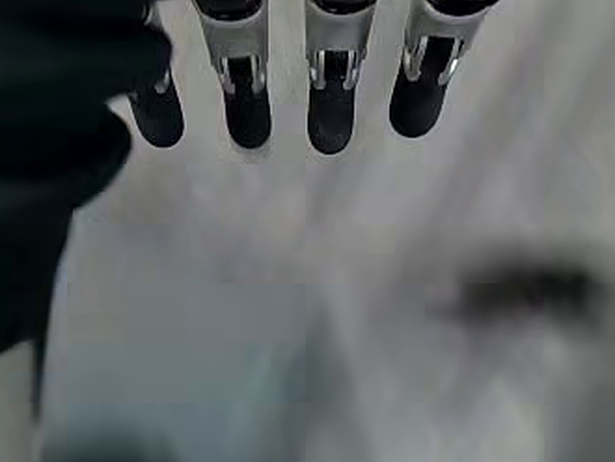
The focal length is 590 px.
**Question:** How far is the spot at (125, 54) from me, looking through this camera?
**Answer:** 6.4cm.

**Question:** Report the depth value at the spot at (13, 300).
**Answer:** 6.4cm.

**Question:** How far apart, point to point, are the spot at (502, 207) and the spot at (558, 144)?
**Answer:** 8.0cm.

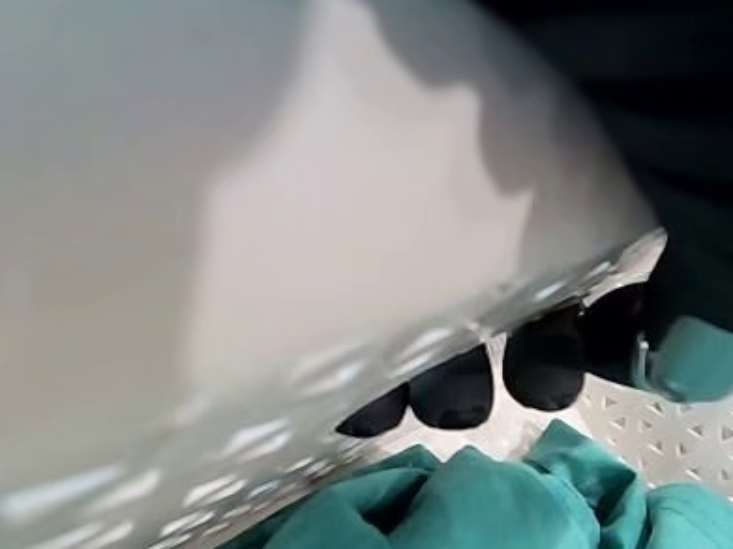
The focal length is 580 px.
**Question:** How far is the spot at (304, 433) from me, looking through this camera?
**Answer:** 8.7cm.

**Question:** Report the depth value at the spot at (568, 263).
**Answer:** 7.1cm.

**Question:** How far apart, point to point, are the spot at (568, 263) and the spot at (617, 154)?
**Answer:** 1.5cm.

